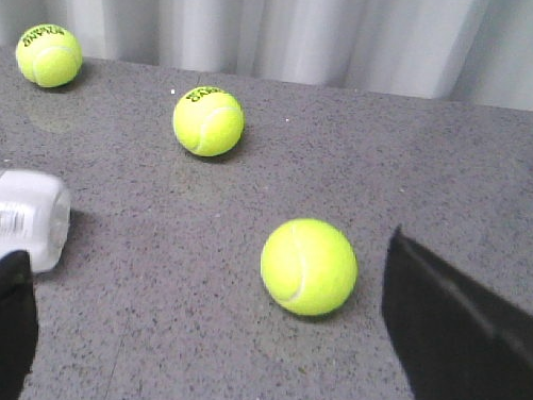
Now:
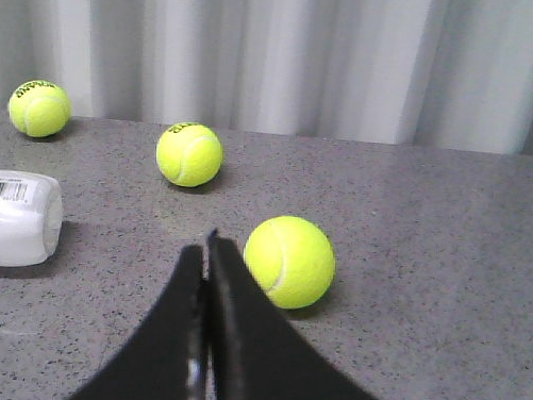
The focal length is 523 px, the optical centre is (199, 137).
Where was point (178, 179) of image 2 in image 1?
[195, 150]
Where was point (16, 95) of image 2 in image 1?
[23, 43]
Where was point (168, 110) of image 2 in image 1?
[187, 52]
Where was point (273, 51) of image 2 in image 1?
out of view
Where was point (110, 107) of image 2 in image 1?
[124, 47]
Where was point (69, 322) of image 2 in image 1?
[82, 322]
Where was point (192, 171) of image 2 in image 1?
[210, 144]
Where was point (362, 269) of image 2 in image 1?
[384, 263]
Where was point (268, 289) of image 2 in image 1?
[284, 301]
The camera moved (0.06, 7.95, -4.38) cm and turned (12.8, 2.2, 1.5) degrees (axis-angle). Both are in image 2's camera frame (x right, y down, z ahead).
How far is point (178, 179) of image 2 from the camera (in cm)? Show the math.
Match in image 1: (195, 150)
Lens distortion: small
Corrected for the turn = (195, 150) rotated by (-12.8, -2.2, -1.5) degrees = (176, 270)
Shift in y = 270 - 179 = 91 px
Pixels from centre = 270 - 137 = 133 px
Depth = (focal length * move down - pixels from centre * move ahead) / shift = (523 * 7.95 - 133 * (-4.38)) / 91 = (4157.85 - (-582.54)) / 91 = 4740.39 / 91 = 52.1 cm
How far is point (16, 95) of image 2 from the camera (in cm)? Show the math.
Match in image 1: (23, 43)
Lens distortion: small
Corrected for the turn = (23, 43) rotated by (-12.8, -2.2, -1.5) degrees = (2, 165)
Shift in y = 165 - 95 = 70 px
Pixels from centre = 165 - 137 = 28 px
Depth = (focal length * move down - pixels from centre * move ahead) / shift = (523 * 7.95 - 28 * (-4.38)) / 70 = (4157.85 - (-122.64)) / 70 = 4280.49 / 70 = 61.1 cm
